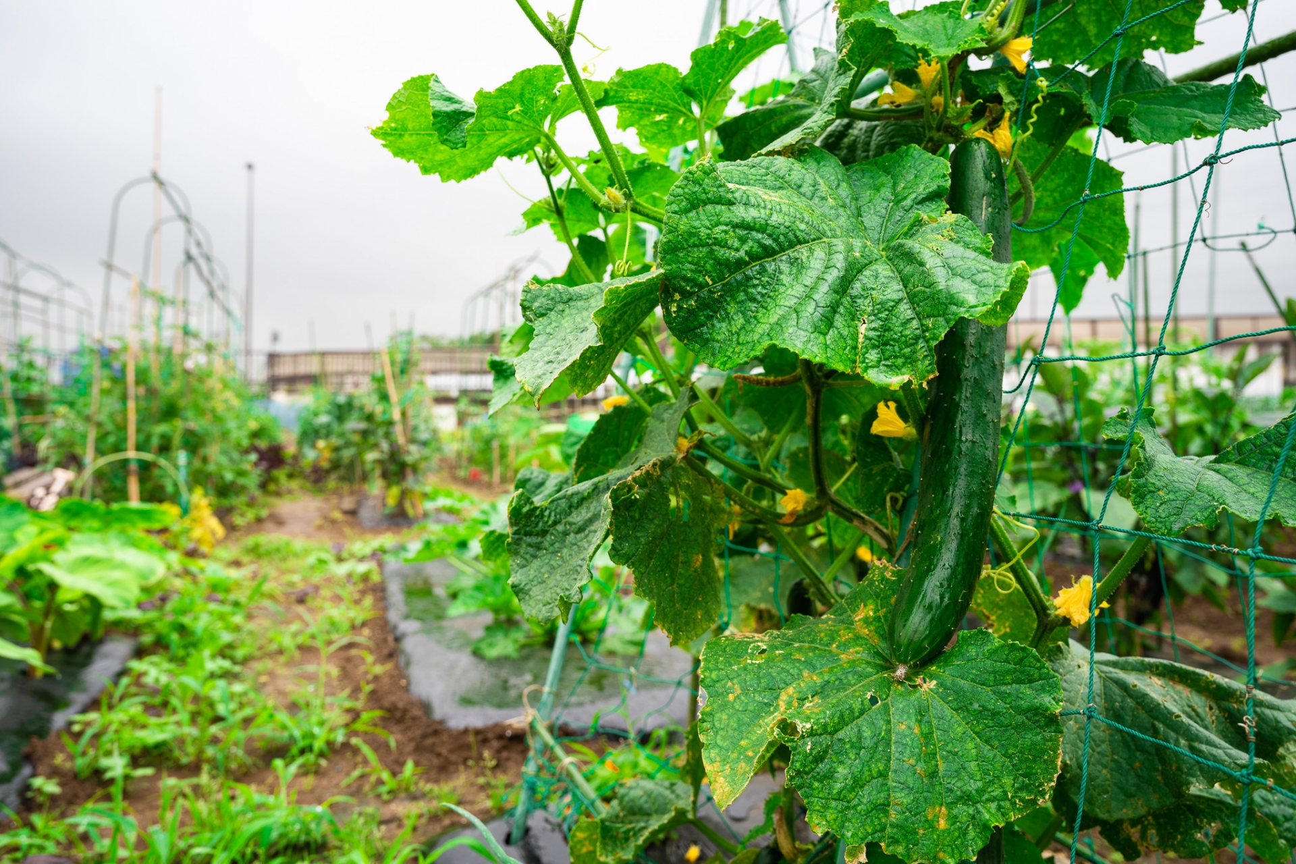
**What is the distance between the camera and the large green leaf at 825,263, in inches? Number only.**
14.9

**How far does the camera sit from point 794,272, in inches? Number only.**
14.8

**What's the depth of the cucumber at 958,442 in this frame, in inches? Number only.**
15.8

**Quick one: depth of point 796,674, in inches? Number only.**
15.6

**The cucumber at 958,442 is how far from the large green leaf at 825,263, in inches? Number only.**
4.4

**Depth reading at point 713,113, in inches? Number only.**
18.4

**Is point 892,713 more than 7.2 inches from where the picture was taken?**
yes

